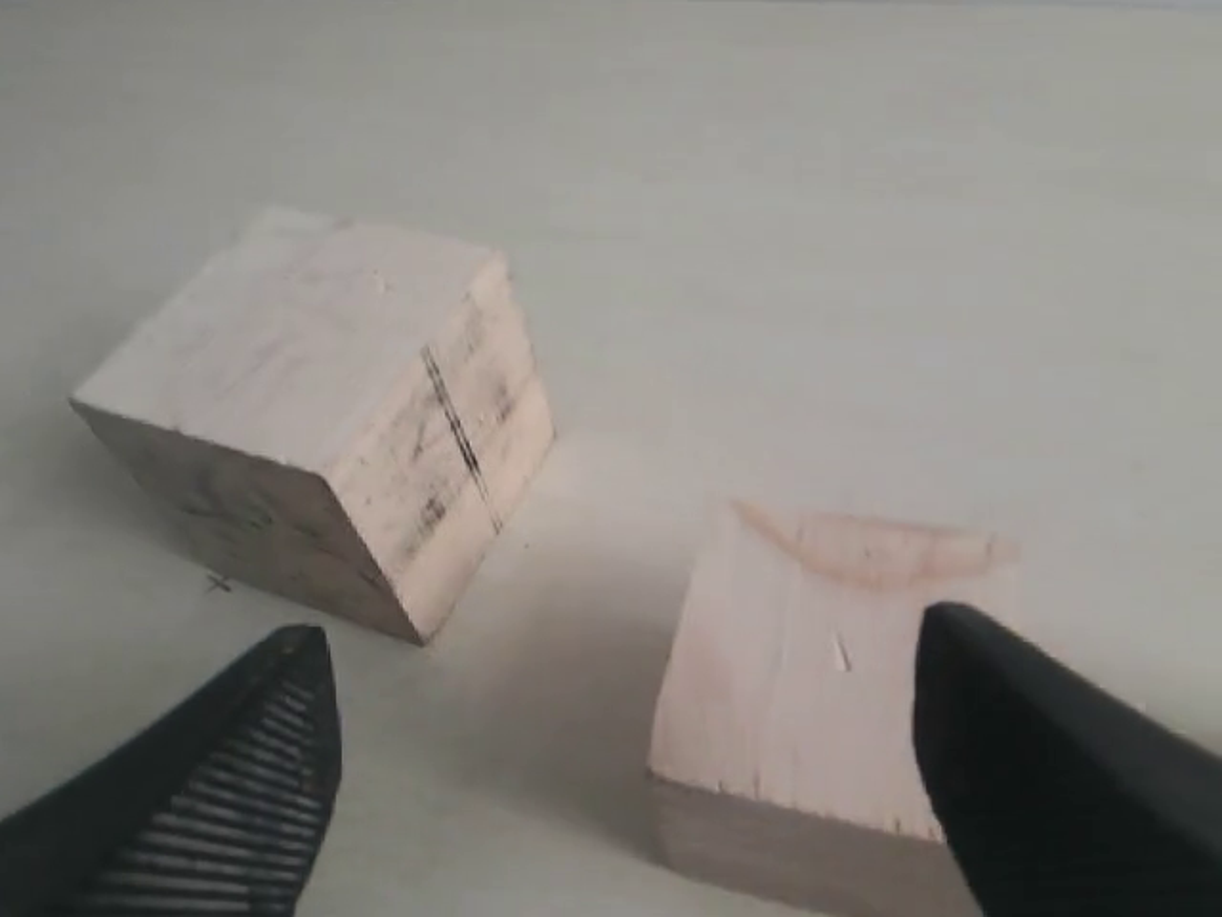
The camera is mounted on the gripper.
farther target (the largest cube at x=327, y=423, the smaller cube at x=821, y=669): the largest cube
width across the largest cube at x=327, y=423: 12.2 cm
